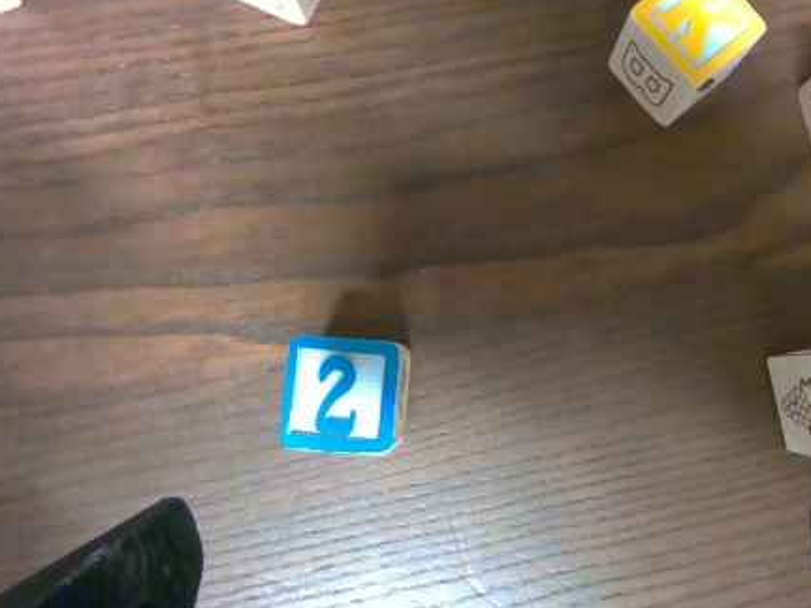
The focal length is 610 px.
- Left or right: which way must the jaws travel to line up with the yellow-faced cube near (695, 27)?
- Right
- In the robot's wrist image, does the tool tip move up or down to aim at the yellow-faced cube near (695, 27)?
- Up
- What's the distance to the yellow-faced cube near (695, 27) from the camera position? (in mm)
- Roughly 178 millimeters
